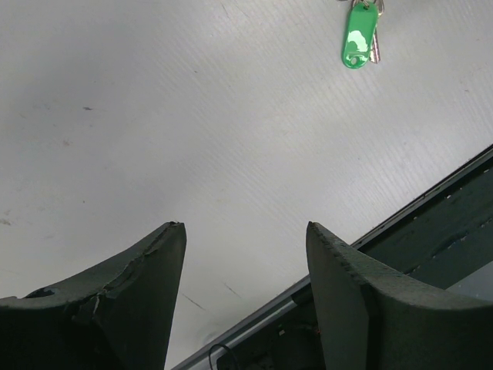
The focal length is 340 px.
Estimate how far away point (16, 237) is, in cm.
30.6
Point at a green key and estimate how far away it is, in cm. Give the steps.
Location: (355, 38)
Endpoints: (346, 31), (372, 37)
Apparent size = sqrt((372 - 346)**2 + (37 - 31)**2) = 27 px
True size ~ 2.1 cm
Distance = focal length * true size / apparent size = 340 * 2.1 / 27 = 26.4 cm
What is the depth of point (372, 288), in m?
0.08
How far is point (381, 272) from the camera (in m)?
0.09
